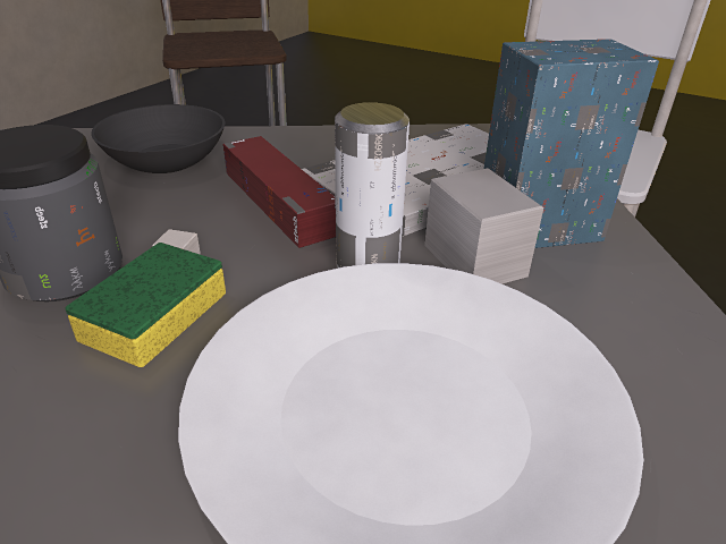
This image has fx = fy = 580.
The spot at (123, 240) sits 515 mm from the camera.
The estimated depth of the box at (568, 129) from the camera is 455 mm.
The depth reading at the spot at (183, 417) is 323 mm.
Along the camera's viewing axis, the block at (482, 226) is 426 mm out.
